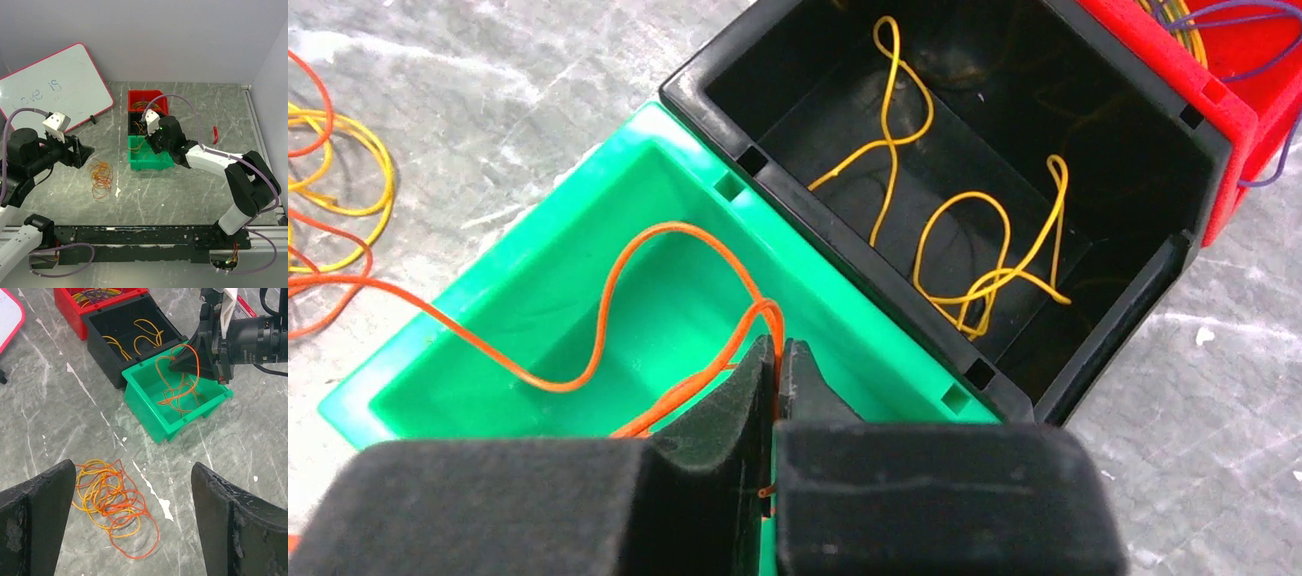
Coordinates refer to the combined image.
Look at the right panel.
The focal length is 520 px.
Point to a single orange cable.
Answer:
[610,282]

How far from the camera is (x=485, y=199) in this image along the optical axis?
0.719 feet

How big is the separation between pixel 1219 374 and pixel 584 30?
1.093 ft

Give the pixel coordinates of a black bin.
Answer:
(767,108)

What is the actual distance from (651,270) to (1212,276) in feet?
0.862

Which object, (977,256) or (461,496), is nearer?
(461,496)

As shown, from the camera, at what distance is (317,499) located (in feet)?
0.654

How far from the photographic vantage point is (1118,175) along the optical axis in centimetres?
19.8

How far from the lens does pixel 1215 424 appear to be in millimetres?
238

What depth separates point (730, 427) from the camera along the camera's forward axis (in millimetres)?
84

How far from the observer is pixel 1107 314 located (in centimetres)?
19.2

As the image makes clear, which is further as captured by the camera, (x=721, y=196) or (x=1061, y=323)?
(x=1061, y=323)

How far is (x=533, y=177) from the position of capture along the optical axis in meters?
0.222

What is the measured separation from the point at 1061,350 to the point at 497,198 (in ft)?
0.780

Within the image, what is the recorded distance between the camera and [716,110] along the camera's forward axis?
0.491 ft

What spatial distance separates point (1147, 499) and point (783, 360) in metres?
0.207

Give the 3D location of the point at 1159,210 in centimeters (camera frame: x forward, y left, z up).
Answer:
(19.7, -13.6, 2.9)

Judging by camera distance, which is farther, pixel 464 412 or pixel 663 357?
pixel 663 357

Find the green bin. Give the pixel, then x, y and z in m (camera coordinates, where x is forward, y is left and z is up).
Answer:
(492, 270), at (0.139, 0.084, 0.004)

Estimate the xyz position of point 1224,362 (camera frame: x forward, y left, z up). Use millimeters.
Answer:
(243, -199, -36)
